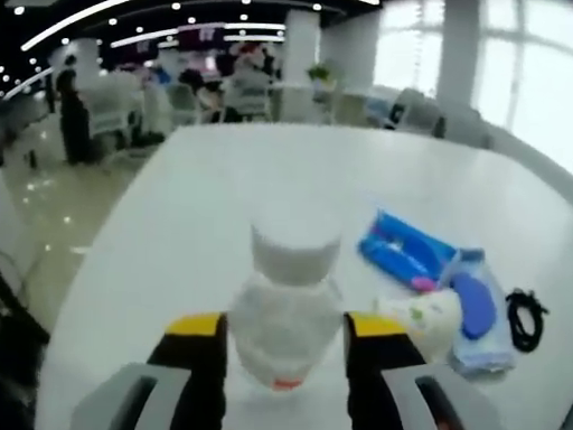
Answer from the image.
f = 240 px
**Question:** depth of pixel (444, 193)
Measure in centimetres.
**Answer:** 52.0

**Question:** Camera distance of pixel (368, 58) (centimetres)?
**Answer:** 376.7

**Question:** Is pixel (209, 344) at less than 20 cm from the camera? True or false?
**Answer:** True.

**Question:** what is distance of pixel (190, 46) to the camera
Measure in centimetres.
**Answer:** 221.7

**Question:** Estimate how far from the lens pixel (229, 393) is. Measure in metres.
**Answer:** 0.161

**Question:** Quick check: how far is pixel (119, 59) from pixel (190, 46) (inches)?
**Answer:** 44.3

